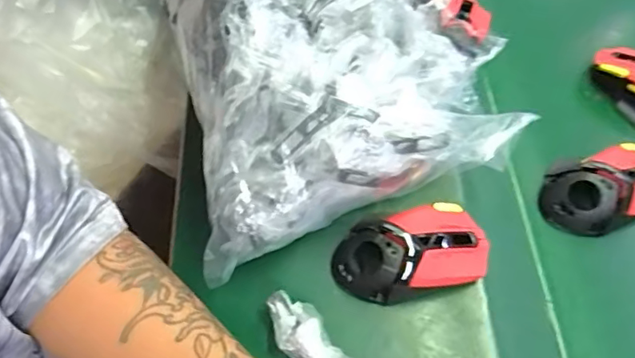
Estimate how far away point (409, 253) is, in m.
0.413
